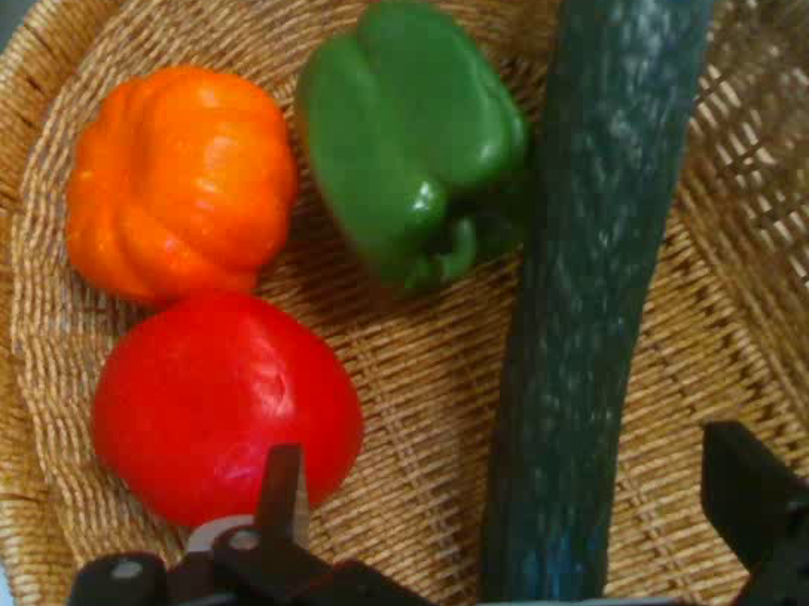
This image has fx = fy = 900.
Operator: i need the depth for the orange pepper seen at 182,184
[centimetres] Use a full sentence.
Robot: From where the picture was taken, the orange pepper seen at 182,184 is about 27.2 centimetres away.
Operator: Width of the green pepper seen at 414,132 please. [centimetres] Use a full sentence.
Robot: The green pepper seen at 414,132 is roughly 6.0 centimetres across.
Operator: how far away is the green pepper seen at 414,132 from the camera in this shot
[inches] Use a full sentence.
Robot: The z-distance from the camera to the green pepper seen at 414,132 is 10.2 inches.
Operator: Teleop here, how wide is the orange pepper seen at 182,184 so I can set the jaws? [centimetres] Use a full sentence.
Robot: The orange pepper seen at 182,184 measures 7.5 centimetres across.
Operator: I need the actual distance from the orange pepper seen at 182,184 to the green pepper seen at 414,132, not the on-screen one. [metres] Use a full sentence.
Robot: The actual distance between the orange pepper seen at 182,184 and the green pepper seen at 414,132 is close to 0.071 metres.
